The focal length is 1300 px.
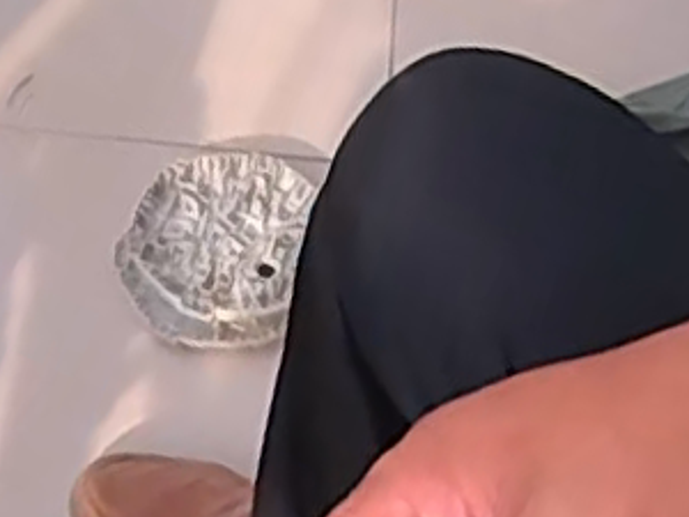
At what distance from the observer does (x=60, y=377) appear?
0.92m

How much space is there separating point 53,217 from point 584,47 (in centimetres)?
52.1

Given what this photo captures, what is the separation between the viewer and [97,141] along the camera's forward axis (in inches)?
42.82

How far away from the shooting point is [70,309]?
951mm

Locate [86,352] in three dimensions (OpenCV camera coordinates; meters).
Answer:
(-0.186, 0.068, 0.928)

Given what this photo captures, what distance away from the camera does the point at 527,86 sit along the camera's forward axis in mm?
469

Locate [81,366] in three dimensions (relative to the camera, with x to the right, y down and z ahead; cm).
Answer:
(-18.8, 7.7, 92.2)

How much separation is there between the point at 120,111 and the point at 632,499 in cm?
89.4

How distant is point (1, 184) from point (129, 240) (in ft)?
0.49

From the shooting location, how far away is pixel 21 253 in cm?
98.8

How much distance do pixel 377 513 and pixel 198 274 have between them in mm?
636

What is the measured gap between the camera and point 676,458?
0.904 feet

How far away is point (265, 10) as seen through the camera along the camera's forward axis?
124.3 centimetres

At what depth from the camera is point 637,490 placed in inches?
10.74

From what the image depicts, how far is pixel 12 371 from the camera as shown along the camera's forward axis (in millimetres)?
921

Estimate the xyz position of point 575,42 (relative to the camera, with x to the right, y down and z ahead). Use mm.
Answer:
(213, -200, 1217)

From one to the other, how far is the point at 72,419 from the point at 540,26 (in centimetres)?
58.0
